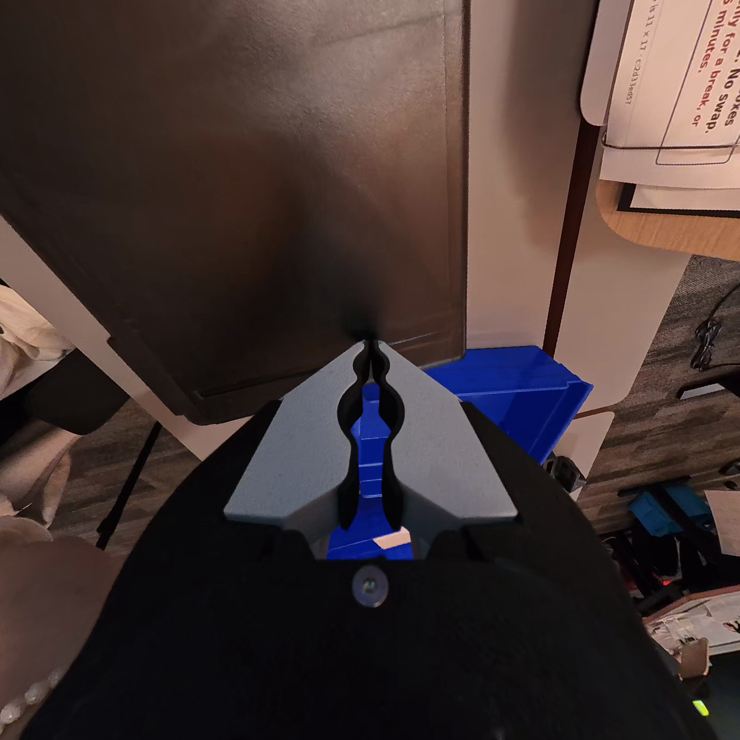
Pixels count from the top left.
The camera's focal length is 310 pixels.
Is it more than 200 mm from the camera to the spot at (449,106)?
no
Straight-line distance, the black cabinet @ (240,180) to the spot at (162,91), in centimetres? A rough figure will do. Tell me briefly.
Taking depth into account, the black cabinet @ (240,180) and the spot at (162,91) are 3 cm apart.
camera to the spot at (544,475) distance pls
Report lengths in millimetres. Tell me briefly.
Seen from the camera, the spot at (544,475) lies at a depth of 73 mm.
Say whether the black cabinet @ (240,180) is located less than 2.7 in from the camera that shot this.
no
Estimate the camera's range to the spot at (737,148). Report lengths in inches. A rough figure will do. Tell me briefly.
The estimated depth of the spot at (737,148) from the camera is 7 in.
